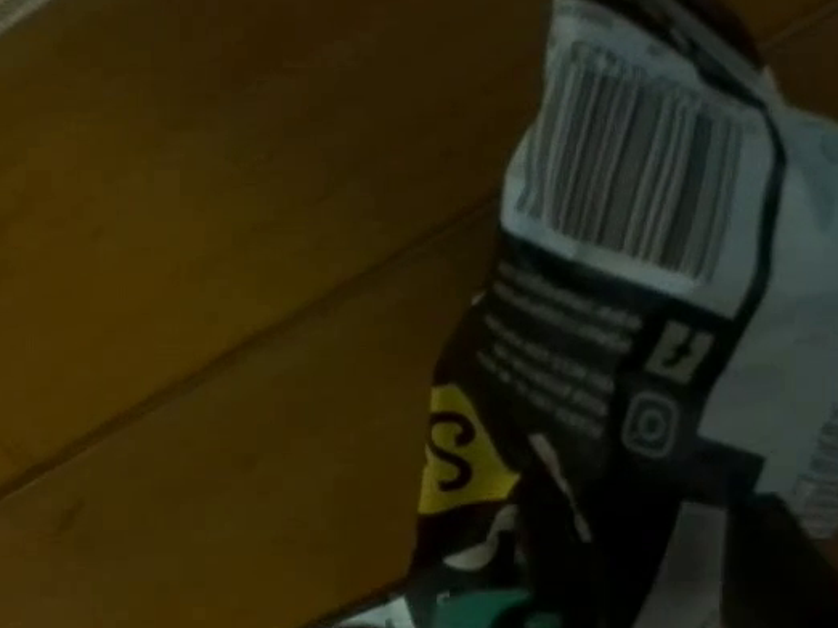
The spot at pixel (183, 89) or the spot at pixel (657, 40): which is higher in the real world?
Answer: The spot at pixel (657, 40)
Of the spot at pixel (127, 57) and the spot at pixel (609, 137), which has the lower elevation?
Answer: The spot at pixel (127, 57)
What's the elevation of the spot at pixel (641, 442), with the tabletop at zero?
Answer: 7.1 cm
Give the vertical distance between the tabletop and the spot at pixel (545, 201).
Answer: 6.8 cm
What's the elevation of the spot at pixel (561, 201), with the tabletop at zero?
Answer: 6.9 cm
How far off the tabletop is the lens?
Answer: 24.5 cm
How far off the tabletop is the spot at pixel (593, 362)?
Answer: 6.9 cm
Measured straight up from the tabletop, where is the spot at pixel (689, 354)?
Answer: 7.0 cm
